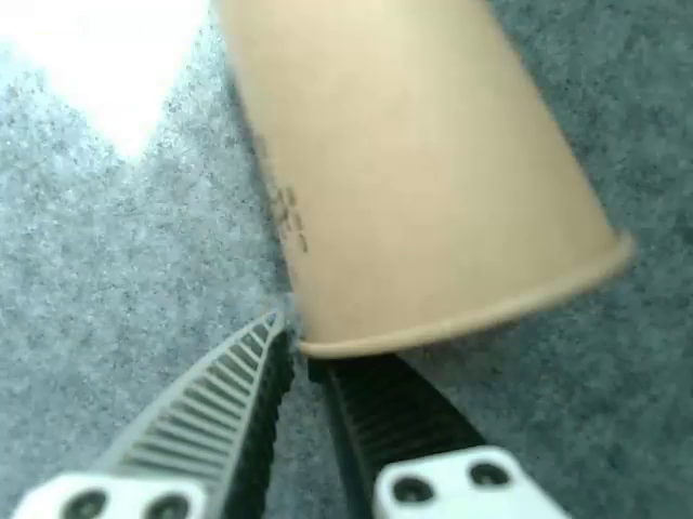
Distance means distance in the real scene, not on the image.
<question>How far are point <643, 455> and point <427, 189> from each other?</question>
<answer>159 millimetres</answer>
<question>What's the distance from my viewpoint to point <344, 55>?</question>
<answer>91 millimetres</answer>
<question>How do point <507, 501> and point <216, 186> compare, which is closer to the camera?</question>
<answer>point <507, 501></answer>
